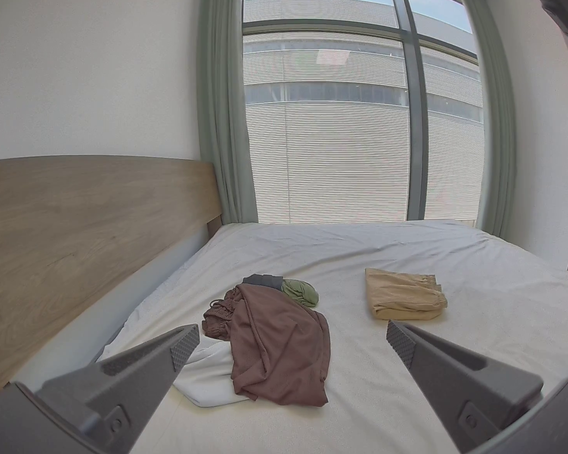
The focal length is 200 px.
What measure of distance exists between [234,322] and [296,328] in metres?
0.144

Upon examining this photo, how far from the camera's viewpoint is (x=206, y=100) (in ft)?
4.066

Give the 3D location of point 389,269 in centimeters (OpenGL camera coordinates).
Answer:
(42.1, -17.3, -73.8)

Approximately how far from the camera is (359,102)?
1387mm

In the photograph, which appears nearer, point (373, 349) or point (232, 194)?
point (373, 349)

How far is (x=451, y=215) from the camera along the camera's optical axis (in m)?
1.487

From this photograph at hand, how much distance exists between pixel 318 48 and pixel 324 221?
1.446m

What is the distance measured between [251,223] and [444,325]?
51.79 inches

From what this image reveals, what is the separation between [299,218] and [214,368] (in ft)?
4.478

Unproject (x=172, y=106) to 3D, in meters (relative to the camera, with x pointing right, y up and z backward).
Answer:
(-0.626, 0.671, -0.929)

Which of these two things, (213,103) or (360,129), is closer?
(213,103)

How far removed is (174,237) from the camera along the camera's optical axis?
854 millimetres

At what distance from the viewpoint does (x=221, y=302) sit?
20.70 inches

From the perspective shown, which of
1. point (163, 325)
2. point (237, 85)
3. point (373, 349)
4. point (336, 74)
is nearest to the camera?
point (373, 349)

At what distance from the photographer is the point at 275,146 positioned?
1.484 meters

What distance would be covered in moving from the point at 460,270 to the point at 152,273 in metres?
1.262

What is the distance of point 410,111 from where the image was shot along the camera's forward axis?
136.9cm

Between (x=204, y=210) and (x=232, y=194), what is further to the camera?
(x=232, y=194)

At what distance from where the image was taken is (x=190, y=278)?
0.719m

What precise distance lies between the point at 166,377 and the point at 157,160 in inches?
36.41

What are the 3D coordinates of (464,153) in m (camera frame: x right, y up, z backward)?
(1.620, 0.663, -1.345)

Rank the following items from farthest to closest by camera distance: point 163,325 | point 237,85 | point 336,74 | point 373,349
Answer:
point 336,74 → point 237,85 → point 163,325 → point 373,349

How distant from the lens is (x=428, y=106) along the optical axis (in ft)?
4.196
